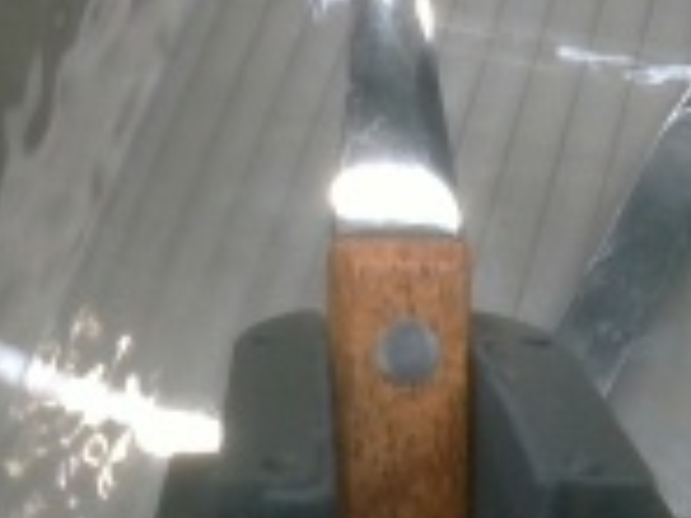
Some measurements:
1. Now find how far the fork @ (x=399, y=235) is from the knife blade @ (x=679, y=207). Measure in metres.
Approximately 0.127 meters.
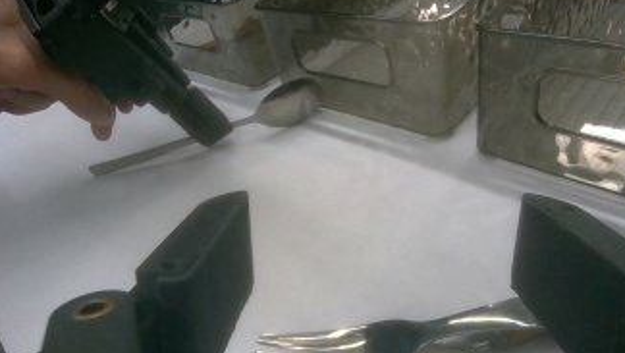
2. Now find how far the point at (x=460, y=107) is from the point at (x=81, y=155). Measure in metres.
Approximately 0.299 meters.
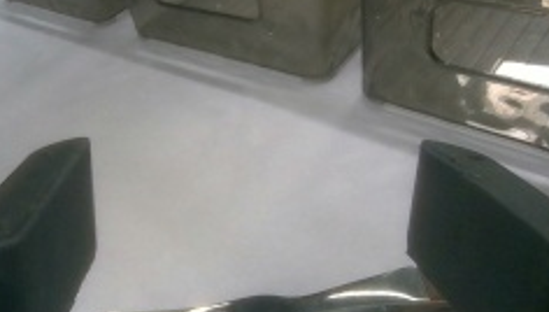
3. Now find how far the point at (x=331, y=150) is from the point at (x=145, y=10). Measure in metres.
Approximately 0.162 meters.
